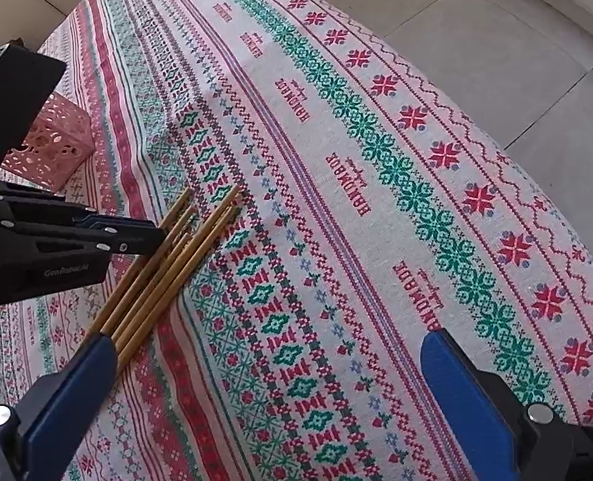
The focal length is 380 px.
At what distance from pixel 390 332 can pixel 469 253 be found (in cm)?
5.1

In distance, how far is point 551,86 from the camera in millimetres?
444

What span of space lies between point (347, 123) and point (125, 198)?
17.8cm

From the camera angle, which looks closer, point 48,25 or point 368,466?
point 368,466

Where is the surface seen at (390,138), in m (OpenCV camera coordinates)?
(0.050, -0.054, 0.190)

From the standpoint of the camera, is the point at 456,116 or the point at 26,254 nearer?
the point at 26,254

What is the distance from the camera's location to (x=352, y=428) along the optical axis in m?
0.158

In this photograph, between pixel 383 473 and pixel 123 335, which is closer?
pixel 383 473

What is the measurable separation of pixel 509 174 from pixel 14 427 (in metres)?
0.208

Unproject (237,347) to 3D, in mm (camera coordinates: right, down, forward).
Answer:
(-31, 58, 196)

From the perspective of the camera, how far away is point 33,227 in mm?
149

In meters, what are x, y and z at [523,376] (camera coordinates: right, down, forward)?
(0.098, 0.058, 0.133)

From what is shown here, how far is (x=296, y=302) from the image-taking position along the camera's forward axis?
0.189 meters

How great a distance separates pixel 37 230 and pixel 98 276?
39 millimetres

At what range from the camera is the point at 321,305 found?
0.597 ft

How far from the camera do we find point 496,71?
0.488m

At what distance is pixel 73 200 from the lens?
1.004 ft

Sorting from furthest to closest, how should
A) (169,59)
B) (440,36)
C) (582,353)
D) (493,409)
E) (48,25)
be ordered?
(48,25) > (440,36) > (169,59) > (582,353) > (493,409)

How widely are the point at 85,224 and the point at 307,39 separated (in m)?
0.191

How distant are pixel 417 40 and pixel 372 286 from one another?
0.558 meters

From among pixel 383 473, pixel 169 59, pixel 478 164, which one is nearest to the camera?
pixel 383 473

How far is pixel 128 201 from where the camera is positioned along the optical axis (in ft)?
0.881

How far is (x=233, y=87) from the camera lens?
247 millimetres
